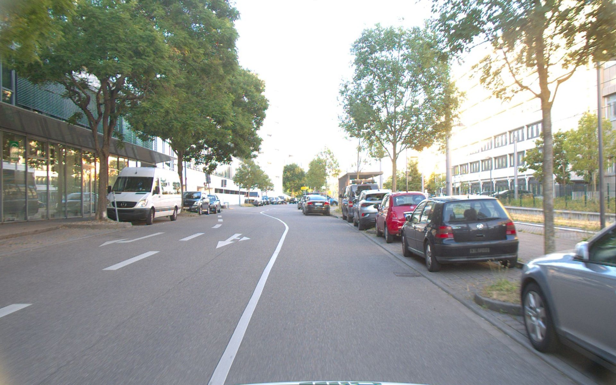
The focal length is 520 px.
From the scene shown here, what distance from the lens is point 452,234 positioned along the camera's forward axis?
965 centimetres

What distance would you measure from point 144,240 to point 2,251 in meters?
3.90

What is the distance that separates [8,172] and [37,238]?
30.9 ft

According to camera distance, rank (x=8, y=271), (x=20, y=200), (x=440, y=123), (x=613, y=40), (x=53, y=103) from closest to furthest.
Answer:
(x=613, y=40) < (x=8, y=271) < (x=440, y=123) < (x=53, y=103) < (x=20, y=200)

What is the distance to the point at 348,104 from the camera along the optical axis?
65.4 ft

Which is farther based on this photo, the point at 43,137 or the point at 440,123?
the point at 43,137

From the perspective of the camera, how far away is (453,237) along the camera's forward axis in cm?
952

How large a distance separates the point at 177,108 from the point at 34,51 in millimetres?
11998

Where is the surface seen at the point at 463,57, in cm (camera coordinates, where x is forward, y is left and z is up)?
(839, -244, 203)

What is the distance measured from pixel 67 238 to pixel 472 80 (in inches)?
503

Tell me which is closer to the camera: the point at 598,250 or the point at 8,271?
the point at 598,250

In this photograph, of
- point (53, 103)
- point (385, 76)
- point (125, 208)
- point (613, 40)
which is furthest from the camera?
point (53, 103)

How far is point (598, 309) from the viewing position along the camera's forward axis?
410 cm

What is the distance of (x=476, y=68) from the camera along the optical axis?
9191 millimetres

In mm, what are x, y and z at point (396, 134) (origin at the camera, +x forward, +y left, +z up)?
(20038, -3232, 2020)

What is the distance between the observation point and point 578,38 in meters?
6.50

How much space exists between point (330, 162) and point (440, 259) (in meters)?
50.5

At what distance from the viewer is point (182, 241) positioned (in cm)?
1552

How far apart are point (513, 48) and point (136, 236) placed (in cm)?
1362

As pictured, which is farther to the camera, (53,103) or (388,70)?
(53,103)

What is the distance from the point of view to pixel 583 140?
3614 cm

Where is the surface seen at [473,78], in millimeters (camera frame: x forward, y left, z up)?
(9110, -2816, 1856)

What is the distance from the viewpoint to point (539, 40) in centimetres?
660
